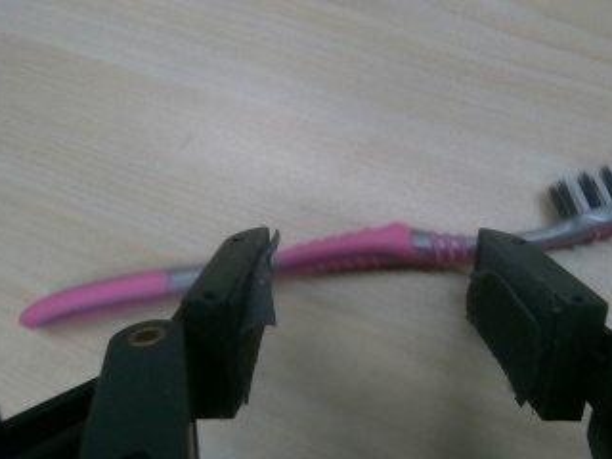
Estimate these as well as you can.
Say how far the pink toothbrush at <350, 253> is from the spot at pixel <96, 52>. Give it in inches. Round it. Best guess: 5 in.
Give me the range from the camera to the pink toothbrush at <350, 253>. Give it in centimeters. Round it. 12 cm, roughly.
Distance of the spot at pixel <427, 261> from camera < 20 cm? yes
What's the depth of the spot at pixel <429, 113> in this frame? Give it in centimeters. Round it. 12 cm, roughly.
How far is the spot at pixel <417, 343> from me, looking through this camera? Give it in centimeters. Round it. About 11 cm.
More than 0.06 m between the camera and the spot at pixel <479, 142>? yes
